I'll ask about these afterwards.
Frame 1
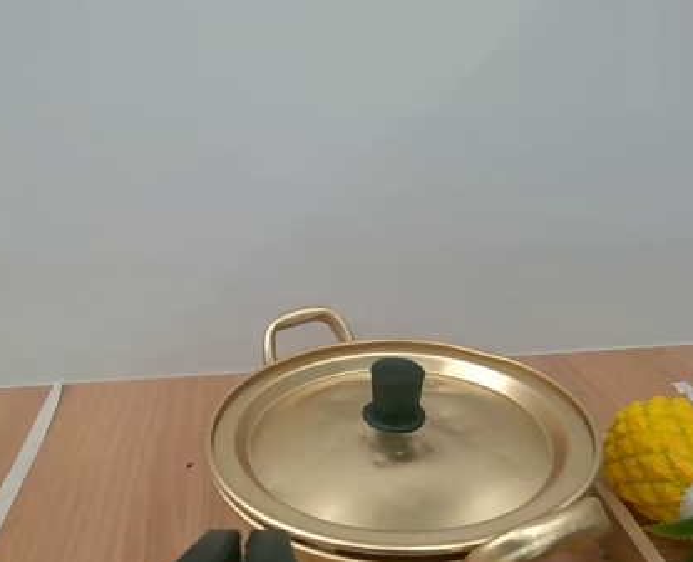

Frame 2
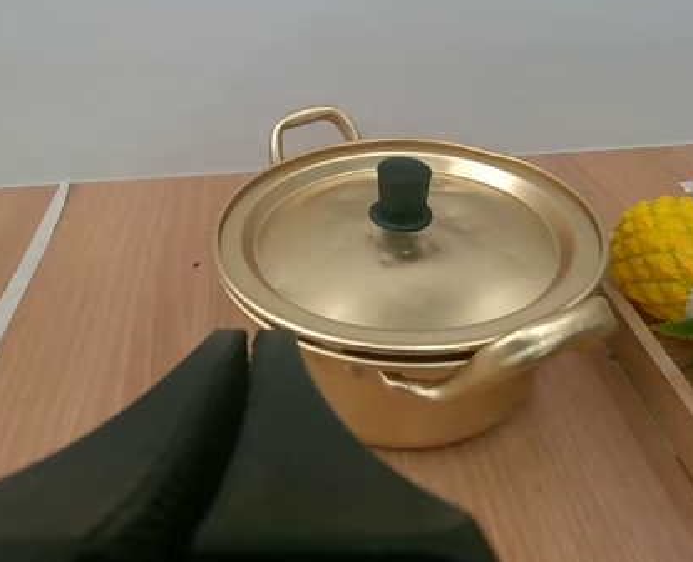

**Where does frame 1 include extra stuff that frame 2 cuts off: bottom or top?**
Top

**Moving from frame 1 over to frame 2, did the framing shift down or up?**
Down

